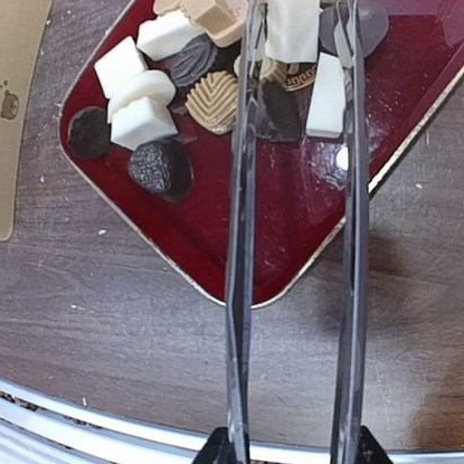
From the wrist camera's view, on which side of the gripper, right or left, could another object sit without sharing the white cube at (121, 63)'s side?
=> Right.
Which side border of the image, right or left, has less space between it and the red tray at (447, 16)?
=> Right.
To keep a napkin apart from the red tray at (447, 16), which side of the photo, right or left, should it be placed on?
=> Left.
